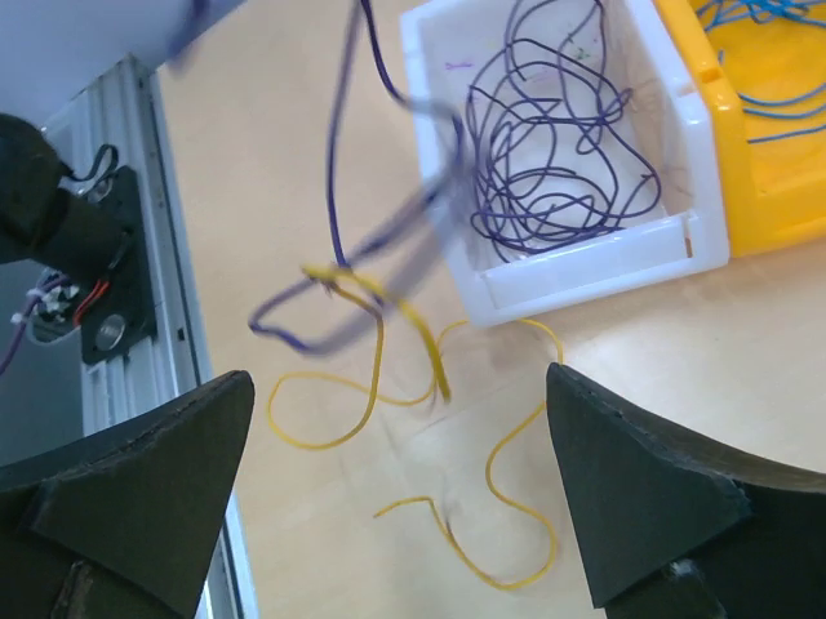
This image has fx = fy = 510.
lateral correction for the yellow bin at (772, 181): right
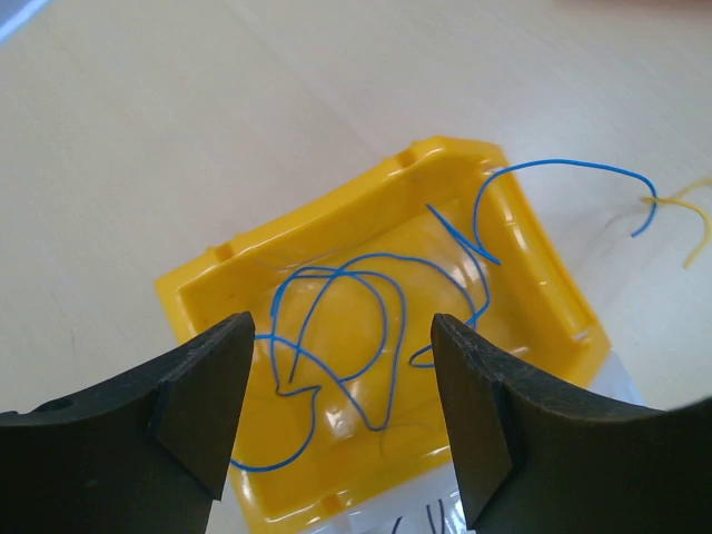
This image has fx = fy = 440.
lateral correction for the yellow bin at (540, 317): right
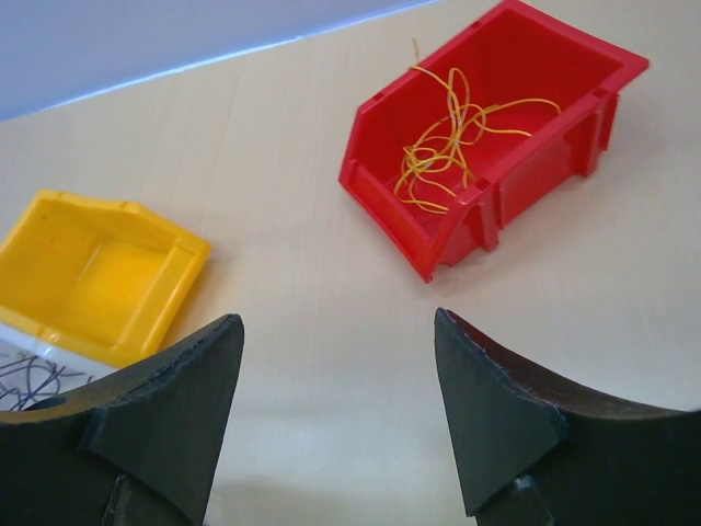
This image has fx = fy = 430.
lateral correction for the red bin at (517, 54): right
